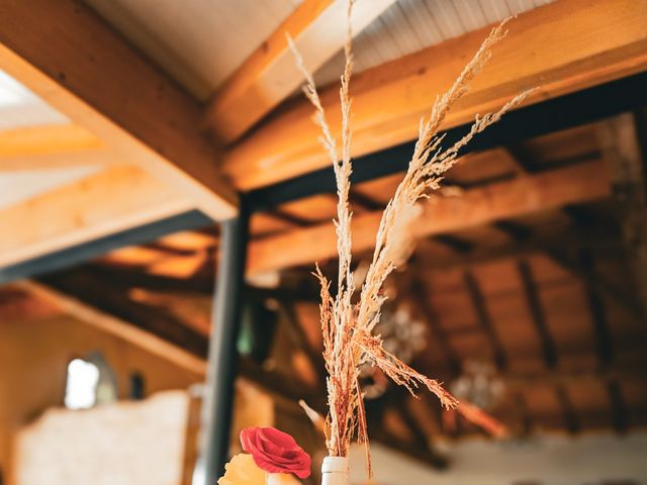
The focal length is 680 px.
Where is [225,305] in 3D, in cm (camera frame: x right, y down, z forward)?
(-48, 31, 332)

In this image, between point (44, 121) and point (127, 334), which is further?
point (127, 334)

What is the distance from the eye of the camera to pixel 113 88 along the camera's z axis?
2.69m

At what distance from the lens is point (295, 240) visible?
515cm

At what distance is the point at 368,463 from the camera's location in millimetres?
1295

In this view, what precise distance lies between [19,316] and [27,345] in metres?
0.43

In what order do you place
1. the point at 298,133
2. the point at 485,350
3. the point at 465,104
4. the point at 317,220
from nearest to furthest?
the point at 465,104, the point at 298,133, the point at 317,220, the point at 485,350

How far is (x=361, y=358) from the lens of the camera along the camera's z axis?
138 centimetres

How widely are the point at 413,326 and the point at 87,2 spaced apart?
4357mm

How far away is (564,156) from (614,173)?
76cm

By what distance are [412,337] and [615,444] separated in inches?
158

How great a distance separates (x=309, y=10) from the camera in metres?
2.52

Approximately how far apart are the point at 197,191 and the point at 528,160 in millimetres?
2251

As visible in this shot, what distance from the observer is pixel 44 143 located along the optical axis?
315 centimetres

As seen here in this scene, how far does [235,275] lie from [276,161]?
24.8 inches

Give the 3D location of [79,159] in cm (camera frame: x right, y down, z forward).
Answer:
(-112, -38, 311)

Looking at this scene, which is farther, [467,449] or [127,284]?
[467,449]

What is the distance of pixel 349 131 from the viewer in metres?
1.47

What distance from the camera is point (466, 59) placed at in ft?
8.53

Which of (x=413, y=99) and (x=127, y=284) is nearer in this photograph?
(x=413, y=99)

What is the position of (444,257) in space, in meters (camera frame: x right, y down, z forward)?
(1.12, 0.14, 6.29)

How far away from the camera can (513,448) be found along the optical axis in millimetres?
9133

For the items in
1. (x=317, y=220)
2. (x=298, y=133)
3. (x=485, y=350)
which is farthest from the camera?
(x=485, y=350)
